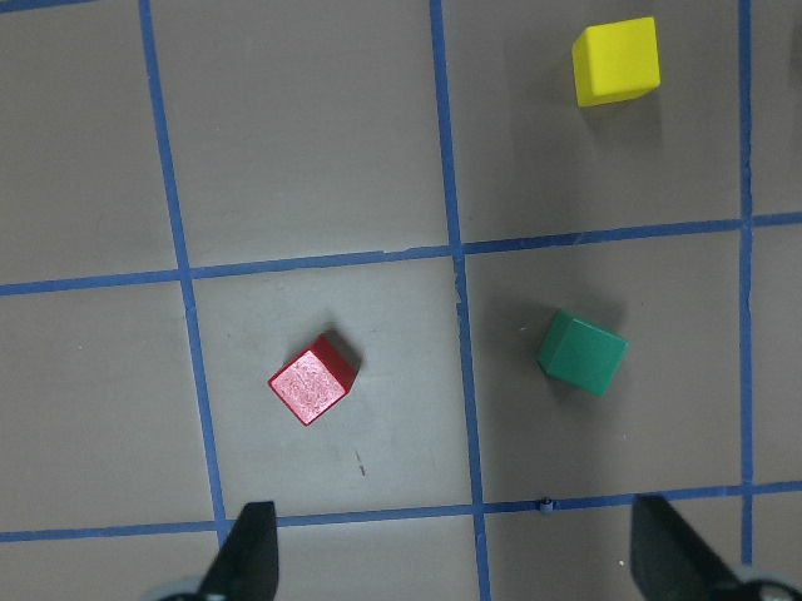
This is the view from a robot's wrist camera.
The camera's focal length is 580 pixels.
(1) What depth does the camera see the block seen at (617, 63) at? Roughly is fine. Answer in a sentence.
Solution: From where the picture was taken, the block seen at (617, 63) is about 17in away.
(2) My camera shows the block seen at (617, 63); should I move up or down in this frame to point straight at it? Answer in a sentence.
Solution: The gripper, to aim squarely at the block seen at (617, 63), must move in the image up.
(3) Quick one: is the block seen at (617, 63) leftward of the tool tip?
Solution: no
